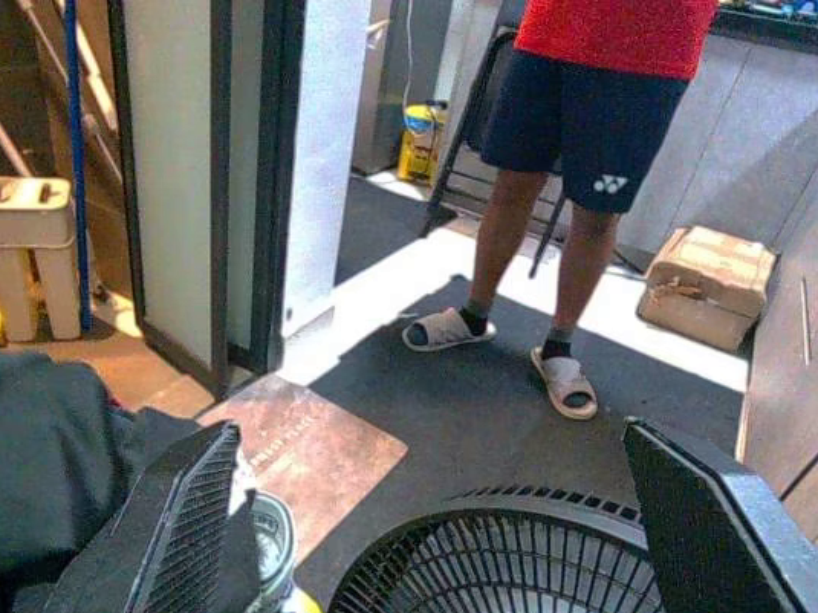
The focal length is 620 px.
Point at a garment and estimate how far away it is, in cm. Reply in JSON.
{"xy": [526, 136], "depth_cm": 112.6}
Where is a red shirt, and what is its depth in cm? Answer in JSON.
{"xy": [638, 37], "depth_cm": 96.9}
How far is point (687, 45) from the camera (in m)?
0.970
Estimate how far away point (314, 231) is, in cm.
114.1
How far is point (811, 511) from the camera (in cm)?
80.5
